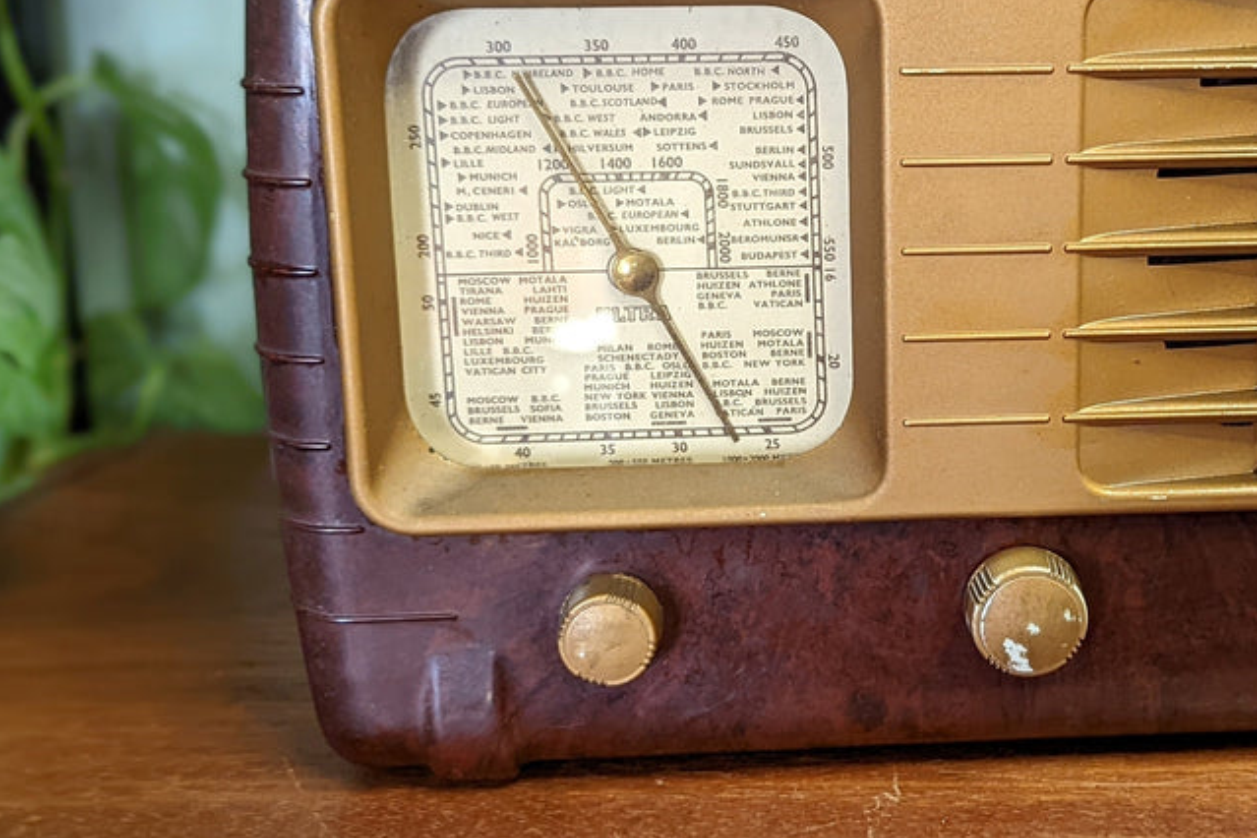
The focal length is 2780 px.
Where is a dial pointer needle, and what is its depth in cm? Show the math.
Location: (626, 254)
Edge pixels: (518, 71), (736, 439)
Size in the image = √((736 − 518)² + (439 − 71)²) = 428 px
Actual size ≈ 9.4 cm
Distance = focal length × actual size / size in the image = 2780 × 9.4 / 428 = 61.1 cm
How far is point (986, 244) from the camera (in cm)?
60.8
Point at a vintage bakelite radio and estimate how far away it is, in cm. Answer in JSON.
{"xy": [986, 294], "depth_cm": 61.1}
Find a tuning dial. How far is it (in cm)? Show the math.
Location: (1025, 610)
Edge pixels: (1008, 549), (1043, 673)
Size in the image = √((1043 − 1008)² + (673 − 549)²) = 129 px
Actual size ≈ 2.9 cm
Distance = focal length × actual size / size in the image = 2780 × 2.9 / 129 = 62.5 cm
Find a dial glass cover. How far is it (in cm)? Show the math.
Location: (620, 235)
Edge pixels: (445, 14), (795, 451)
Size in the image = √((795 − 445)² + (451 − 14)²) = 560 px
Actual size ≈ 12.3 cm
Distance = focal length × actual size / size in the image = 2780 × 12.3 / 560 = 61.1 cm
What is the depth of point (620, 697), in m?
0.629
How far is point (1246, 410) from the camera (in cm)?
61.8
